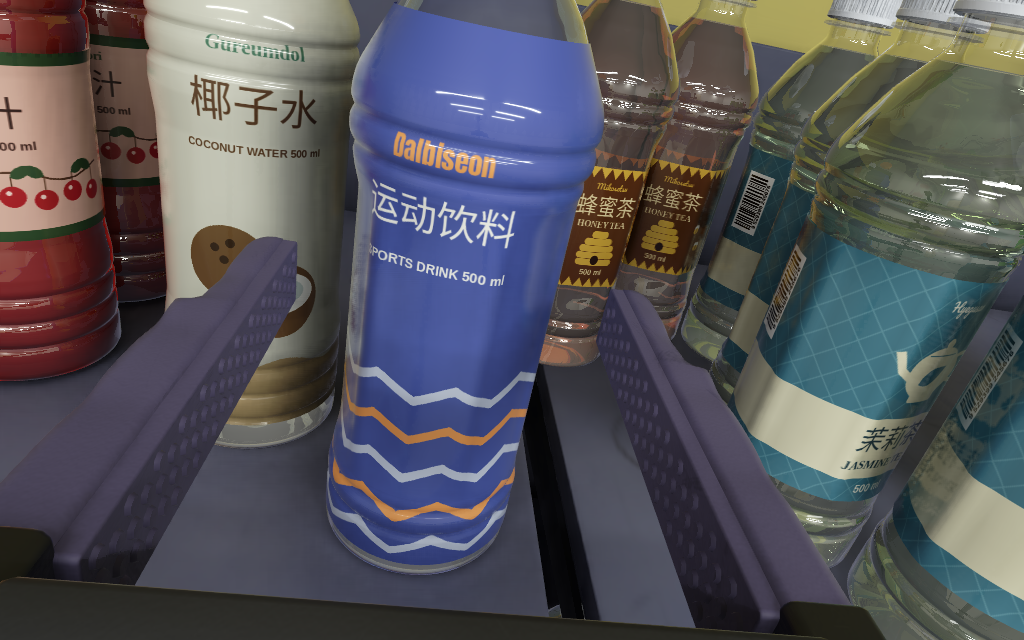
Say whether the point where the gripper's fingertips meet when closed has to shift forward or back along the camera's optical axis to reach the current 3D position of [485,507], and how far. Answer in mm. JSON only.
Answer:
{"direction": "forward", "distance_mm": 39}

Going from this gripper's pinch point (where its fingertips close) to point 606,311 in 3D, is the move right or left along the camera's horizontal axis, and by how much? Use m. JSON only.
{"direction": "right", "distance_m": 0.040}

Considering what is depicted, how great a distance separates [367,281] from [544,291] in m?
0.050

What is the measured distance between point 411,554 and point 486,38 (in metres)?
0.153

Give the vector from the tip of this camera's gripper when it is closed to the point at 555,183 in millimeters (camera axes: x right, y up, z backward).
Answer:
(26, 26, 13)

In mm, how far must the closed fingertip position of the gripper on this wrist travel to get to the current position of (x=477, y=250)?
16

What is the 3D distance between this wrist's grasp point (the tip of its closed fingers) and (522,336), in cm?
2.6

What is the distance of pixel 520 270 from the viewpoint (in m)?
0.167

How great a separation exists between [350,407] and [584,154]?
0.339ft

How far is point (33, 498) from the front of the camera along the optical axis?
7.5cm

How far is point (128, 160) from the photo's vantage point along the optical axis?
0.958 ft

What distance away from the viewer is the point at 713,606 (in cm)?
9.2

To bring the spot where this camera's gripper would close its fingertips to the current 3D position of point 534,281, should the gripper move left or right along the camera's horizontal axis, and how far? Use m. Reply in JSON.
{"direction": "right", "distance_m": 0.021}

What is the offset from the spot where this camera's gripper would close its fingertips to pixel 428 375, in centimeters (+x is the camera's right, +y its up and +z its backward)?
(-0.8, -2.2, -0.8)

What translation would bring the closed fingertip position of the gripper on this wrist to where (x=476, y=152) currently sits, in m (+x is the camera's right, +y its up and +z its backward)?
(0.007, 0.031, 0.024)

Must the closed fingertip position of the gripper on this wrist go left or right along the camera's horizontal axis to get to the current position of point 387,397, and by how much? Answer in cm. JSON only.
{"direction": "left", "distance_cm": 2.1}

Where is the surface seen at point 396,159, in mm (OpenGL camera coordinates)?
(-27, 38, -148)

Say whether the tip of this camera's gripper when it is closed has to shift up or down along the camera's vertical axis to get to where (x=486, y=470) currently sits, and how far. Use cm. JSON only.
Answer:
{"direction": "down", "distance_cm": 5.5}

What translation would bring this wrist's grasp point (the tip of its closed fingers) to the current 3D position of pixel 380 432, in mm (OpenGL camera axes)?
(-24, -40, -20)

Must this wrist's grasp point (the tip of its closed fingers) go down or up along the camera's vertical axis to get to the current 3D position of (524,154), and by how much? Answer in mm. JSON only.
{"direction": "up", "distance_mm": 31}
